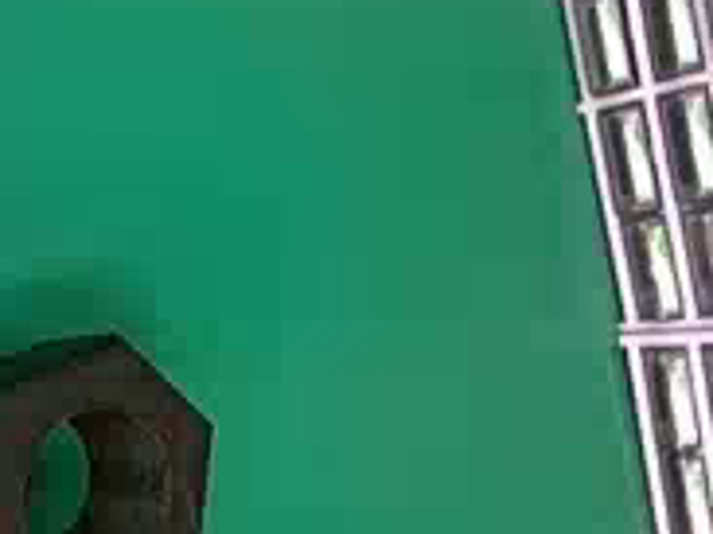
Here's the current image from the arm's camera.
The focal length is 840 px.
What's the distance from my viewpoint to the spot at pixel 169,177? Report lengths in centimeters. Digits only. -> 34.3
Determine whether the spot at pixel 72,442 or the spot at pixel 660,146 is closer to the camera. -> spot at pixel 72,442
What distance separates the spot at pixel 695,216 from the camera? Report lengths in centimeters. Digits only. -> 57.3
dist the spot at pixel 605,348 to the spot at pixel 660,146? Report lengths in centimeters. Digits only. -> 14.4
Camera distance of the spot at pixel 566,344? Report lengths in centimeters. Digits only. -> 56.8
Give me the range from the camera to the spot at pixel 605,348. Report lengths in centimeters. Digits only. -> 60.7
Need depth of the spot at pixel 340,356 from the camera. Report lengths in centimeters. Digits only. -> 40.7
